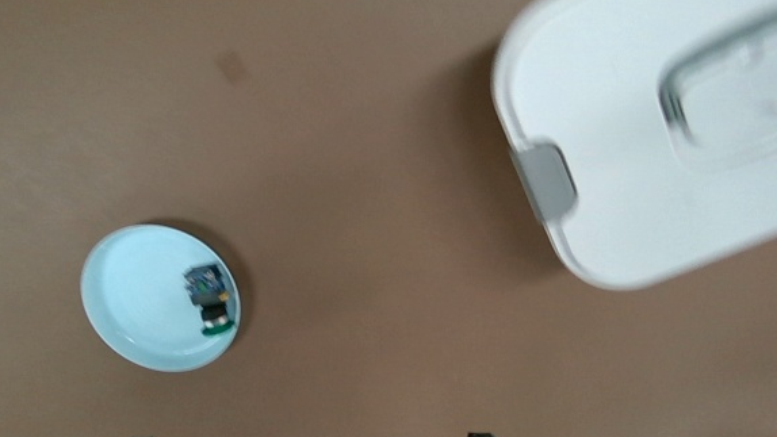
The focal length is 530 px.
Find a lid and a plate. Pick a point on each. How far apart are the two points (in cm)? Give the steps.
Lid: pixel (636, 72), depth ≈ 37.0 cm
Plate: pixel (137, 305), depth ≈ 62.3 cm
Gap across the image ≈ 49.6 cm
Depth gap = 62.3 - 37.0 = 25.3 cm
Straight-line distance = sqrt(gap across the image^2 + depth gap^2) = sqrt(49.6^2 + 25.3^2) = 55.7 cm
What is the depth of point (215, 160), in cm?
56.3
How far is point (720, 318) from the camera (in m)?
0.59
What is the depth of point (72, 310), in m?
0.64
